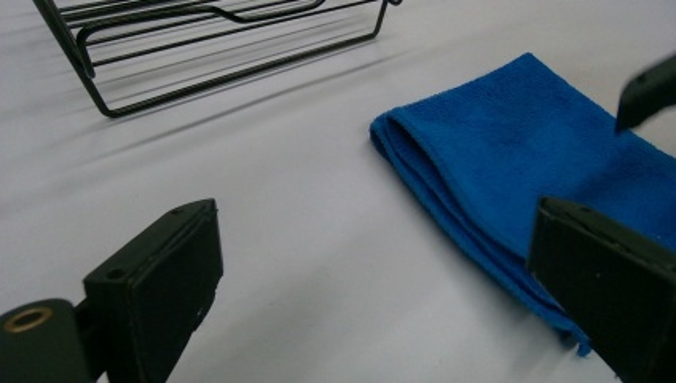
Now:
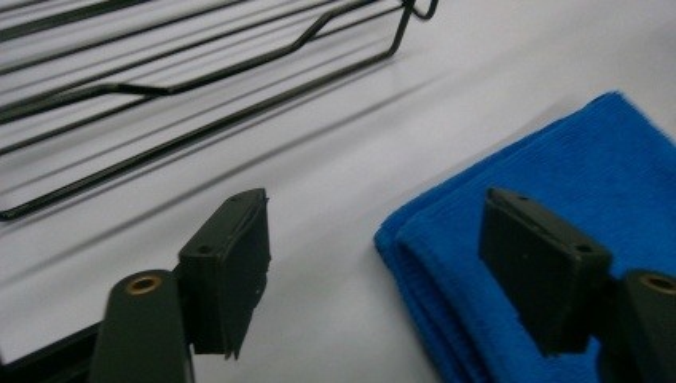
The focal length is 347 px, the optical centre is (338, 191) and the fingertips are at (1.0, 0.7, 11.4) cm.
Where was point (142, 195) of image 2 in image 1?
[203, 108]
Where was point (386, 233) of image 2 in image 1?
[378, 122]
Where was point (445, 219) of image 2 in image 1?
[416, 111]
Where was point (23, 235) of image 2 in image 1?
[122, 127]
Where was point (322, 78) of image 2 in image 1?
[325, 47]
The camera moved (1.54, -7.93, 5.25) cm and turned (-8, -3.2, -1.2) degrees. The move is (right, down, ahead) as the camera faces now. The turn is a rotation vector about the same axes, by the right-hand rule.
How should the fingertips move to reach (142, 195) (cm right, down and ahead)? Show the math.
In image 1: (203, 108)
Lens distortion: small
With the camera's turn undone = (203, 108) rotated by (8, 3.2, 1.2) degrees = (222, 54)
Parallax in y = 54 - 195 = -141 px
Pixels from centre = 54 - 191 = -137 px
Depth = (focal length * move down - pixels from centre * move ahead) / parallax = (347 * (-7.93) - (-137) * 5.25) / (-141) = (-2751.71 - (-719.25)) / (-141) = -2032.46 / (-141) = 14.4 cm
Right of the camera = (x - centre x) * depth / focal length = (142 - 338) * 14.4 / 347 = -8.1 cm
Down from the camera = (y - centre y) * depth / focal length = (195 - 191) * 14.4 / 347 = 0.2 cm
Offset = (right, down, depth) - fingertips = (-8.1, 0.2, 14.4) - (1.0, 0.7, 11.4) = (-9.1, -0.5, 3.0) cm
Between the fingers? no
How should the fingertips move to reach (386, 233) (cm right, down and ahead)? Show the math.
In image 1: (378, 122)
Lens distortion: small
With the camera's turn undone = (378, 122) rotated by (8, 3.2, 1.2) degrees = (402, 70)
Parallax in y = 70 - 233 = -163 px
Pixels from centre = 70 - 191 = -121 px
Depth = (focal length * move down - pixels from centre * move ahead) / parallax = (347 * (-7.93) - (-121) * 5.25) / (-163) = (-2751.71 - (-635.25)) / (-163) = -2116.46 / (-163) = 13.0 cm
Right of the camera = (x - centre x) * depth / focal length = (386 - 338) * 13.0 / 347 = 1.8 cm
Down from the camera = (y - centre y) * depth / focal length = (233 - 191) * 13.0 / 347 = 1.6 cm
Offset = (right, down, depth) - fingertips = (1.8, 1.6, 13.0) - (1.0, 0.7, 11.4) = (0.8, 0.9, 1.6) cm
Between the fingers? maybe
